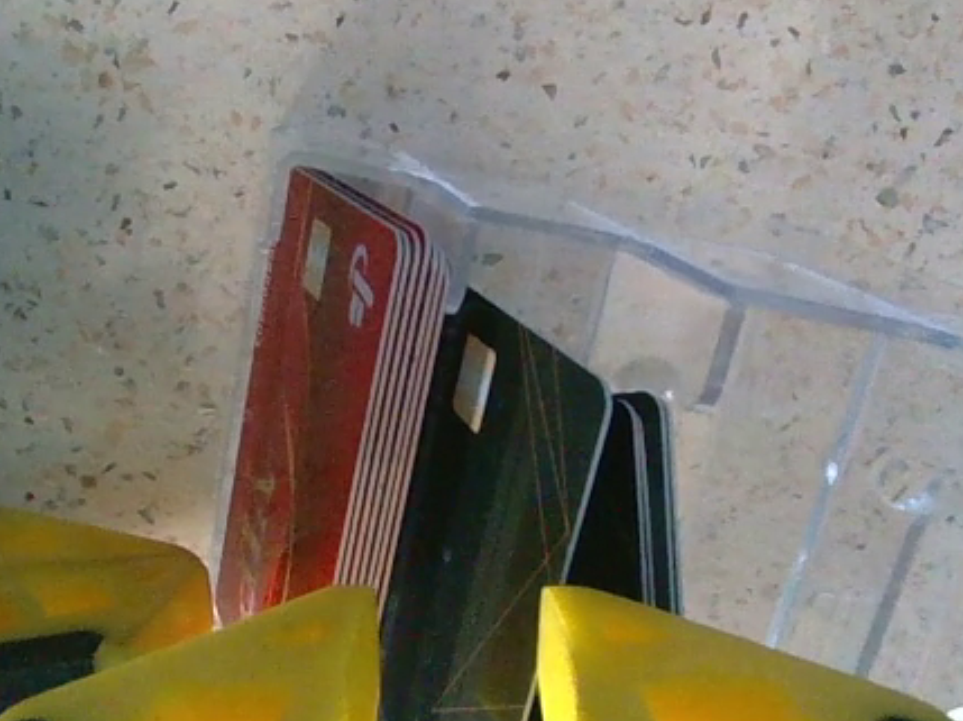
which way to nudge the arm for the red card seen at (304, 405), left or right left
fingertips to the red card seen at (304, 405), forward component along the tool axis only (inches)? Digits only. 1.7
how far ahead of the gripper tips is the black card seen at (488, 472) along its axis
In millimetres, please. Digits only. 17
